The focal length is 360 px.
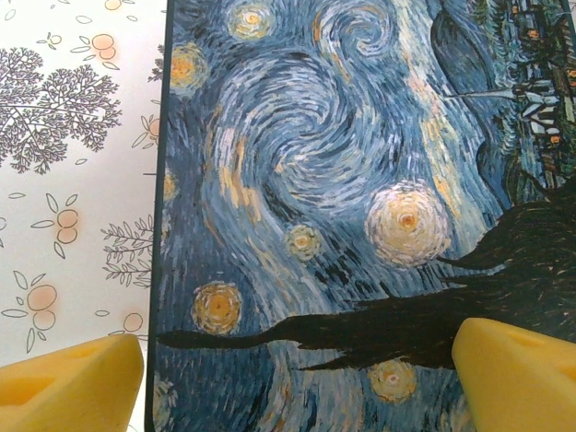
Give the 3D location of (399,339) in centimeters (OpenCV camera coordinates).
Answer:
(2.8, 3.1, 8.9)

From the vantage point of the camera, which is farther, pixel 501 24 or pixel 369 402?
pixel 501 24

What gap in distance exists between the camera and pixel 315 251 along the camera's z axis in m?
0.09

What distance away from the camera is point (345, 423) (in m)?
0.09

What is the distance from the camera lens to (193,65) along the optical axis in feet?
0.34

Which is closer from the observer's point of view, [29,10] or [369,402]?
[369,402]

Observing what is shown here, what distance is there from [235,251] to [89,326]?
108mm

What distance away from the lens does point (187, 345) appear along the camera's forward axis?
8.9 cm

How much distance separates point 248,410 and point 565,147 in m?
0.11

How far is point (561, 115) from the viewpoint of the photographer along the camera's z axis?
0.10 metres

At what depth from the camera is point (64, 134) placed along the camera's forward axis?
0.18m

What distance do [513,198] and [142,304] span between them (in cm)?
15.1

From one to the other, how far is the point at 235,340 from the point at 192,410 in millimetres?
19

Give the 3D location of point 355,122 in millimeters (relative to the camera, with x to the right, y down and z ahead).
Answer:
(19, -26, 101)

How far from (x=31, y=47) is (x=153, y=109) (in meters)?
0.07

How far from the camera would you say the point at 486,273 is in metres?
0.09

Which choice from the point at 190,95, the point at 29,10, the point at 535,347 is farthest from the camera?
the point at 29,10

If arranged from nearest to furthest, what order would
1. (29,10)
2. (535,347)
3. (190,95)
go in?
(535,347) → (190,95) → (29,10)

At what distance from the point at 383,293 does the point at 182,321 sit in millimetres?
51

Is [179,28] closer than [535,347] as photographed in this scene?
No

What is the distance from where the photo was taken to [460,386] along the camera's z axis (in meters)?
0.09

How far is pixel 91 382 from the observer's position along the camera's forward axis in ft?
0.24

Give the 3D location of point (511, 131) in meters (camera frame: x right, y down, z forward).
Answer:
(0.064, -0.024, 0.101)
